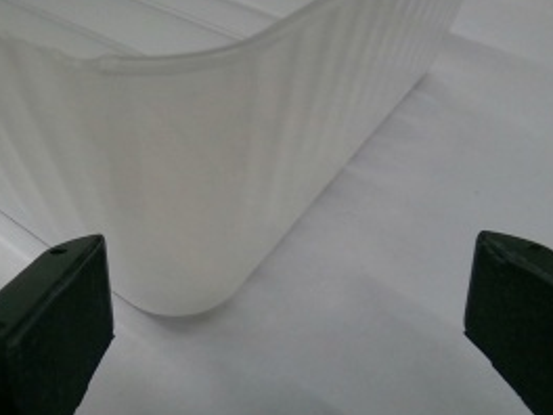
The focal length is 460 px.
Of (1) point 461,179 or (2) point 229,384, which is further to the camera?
(1) point 461,179

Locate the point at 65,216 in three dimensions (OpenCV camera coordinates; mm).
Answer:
(-55, 2, 115)

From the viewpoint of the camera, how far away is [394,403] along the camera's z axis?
13.0 cm

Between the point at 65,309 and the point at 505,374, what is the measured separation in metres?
0.079

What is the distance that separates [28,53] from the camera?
72 mm

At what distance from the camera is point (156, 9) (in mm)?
273

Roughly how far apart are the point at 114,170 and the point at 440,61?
9.41 inches

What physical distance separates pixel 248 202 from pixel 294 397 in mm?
59

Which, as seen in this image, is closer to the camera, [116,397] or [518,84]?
[116,397]

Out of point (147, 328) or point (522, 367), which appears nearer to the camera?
point (522, 367)

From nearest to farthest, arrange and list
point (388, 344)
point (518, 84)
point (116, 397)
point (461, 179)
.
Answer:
point (116, 397) < point (388, 344) < point (461, 179) < point (518, 84)

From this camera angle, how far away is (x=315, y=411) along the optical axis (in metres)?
0.126

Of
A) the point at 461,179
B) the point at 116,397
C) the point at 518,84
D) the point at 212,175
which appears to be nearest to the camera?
the point at 212,175

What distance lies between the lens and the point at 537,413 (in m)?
0.080

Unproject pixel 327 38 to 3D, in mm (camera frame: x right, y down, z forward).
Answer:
(11, -36, 100)

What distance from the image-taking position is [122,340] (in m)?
0.132

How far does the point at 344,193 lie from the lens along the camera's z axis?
0.187 m

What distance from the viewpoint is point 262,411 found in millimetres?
123

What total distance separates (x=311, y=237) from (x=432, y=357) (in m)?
0.057

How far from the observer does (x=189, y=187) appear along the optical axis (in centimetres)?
9.2

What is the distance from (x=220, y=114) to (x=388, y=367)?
9.7cm

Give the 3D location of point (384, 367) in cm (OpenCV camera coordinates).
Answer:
(3.2, 4.8, 13.8)

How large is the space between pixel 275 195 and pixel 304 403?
0.194 ft
